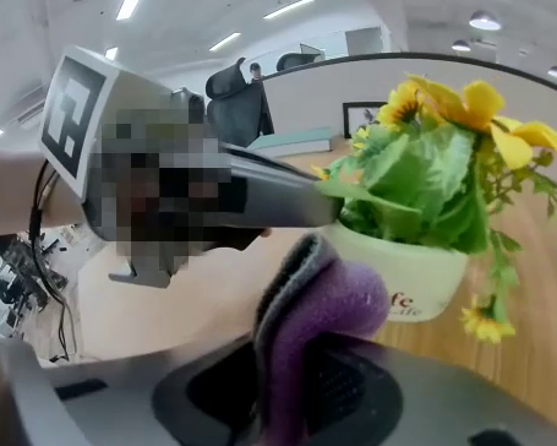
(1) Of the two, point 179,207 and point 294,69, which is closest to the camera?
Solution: point 179,207
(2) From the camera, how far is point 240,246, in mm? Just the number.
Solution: 152
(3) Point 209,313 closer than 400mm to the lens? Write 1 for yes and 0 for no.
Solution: 1
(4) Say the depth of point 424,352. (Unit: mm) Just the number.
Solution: 100
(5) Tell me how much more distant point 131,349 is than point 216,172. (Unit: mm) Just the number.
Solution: 71
